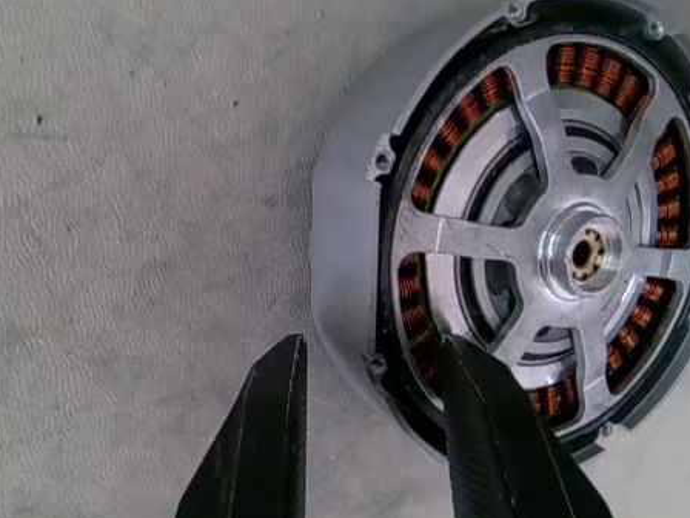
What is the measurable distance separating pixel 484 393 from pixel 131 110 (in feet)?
0.254

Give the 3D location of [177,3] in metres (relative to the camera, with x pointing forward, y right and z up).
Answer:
(0.110, -0.031, 0.047)

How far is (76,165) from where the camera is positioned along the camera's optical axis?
4.14 inches

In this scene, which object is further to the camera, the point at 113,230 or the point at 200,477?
the point at 113,230

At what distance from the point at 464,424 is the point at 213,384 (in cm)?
5.8

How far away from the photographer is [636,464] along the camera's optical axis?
20.1 cm

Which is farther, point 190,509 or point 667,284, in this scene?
point 667,284

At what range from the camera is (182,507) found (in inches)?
2.59

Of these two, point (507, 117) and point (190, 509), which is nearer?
point (190, 509)

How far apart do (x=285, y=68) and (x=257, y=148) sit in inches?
0.66

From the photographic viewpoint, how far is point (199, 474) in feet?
0.227

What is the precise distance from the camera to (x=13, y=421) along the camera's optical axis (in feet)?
0.348

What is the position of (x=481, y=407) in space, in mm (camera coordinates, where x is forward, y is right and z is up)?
(80, 18, -19)

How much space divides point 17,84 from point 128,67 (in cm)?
1.9

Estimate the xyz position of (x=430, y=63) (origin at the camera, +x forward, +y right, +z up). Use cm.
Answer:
(10.7, 1.5, 3.4)

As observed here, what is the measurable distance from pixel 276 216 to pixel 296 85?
27 millimetres

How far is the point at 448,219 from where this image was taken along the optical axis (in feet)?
0.370

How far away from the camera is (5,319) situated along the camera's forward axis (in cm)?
10.3

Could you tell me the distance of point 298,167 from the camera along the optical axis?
12.5 cm

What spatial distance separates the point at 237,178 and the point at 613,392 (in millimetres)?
99

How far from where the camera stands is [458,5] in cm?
13.6
